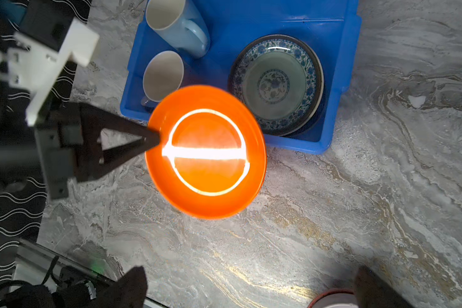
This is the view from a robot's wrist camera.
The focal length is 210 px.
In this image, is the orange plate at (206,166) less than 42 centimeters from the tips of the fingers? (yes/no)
Yes
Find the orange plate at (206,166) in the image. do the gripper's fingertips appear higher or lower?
Lower
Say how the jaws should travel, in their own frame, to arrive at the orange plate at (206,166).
Left 5.1 centimeters / down 4.2 centimeters / forward 17.2 centimeters
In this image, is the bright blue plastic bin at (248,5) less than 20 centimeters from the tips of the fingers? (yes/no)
No
